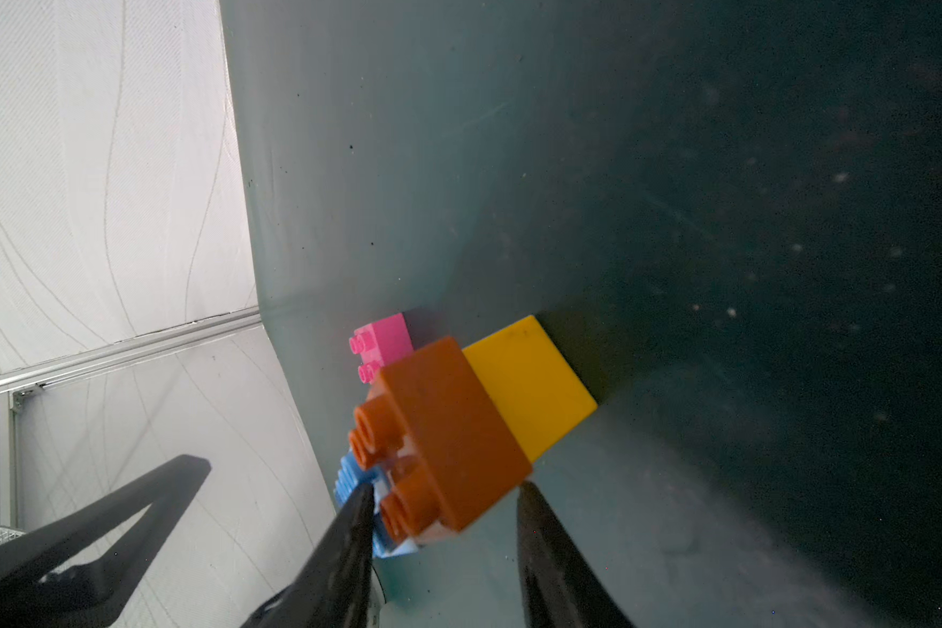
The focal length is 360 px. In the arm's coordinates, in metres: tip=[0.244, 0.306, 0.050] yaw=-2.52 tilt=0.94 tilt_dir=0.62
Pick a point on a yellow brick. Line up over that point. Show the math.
Yellow brick: at (526, 386)
Spot straight below the gripper: (438, 507)
Offset right in the image ≈ 0.000 m
Offset up in the image ≈ 0.023 m
Image right, in the arm's axes = (cos(yaw), sin(yaw)) = (cos(-2.52), sin(-2.52)) = (-0.813, -0.582)
Image up, in the arm's axes = (-sin(yaw), cos(yaw)) = (0.582, -0.813)
Move = offset right × image right + offset up × image up = 0.000 × (-0.813, -0.582) + 0.023 × (0.582, -0.813) = (0.013, -0.019) m
New position = tip + move = (0.244, 0.306) + (0.013, -0.019) = (0.257, 0.287) m
Distance to move = √(0.013² + (-0.019)²) = 0.023 m
Already lined up (within 0.02 m)? 0.023 ≥ 0.02, so no
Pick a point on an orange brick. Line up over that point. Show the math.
Orange brick: at (443, 430)
Spot straight below the gripper: (438, 507)
Offset right in the image ≈ 0.001 m
Offset up in the image ≈ 0.026 m
Image right, in the arm's axes = (cos(yaw), sin(yaw)) = (cos(-2.52), sin(-2.52)) = (-0.813, -0.582)
Image up, in the arm's axes = (-sin(yaw), cos(yaw)) = (0.582, -0.813)
Move = offset right × image right + offset up × image up = 0.001 × (-0.813, -0.582) + 0.026 × (0.582, -0.813) = (0.014, -0.022) m
New position = tip + move = (0.244, 0.306) + (0.014, -0.022) = (0.258, 0.284) m
Distance to move = √(0.014² + (-0.022)²) = 0.026 m
Already lined up (within 0.02 m)? 0.026 ≥ 0.02, so no
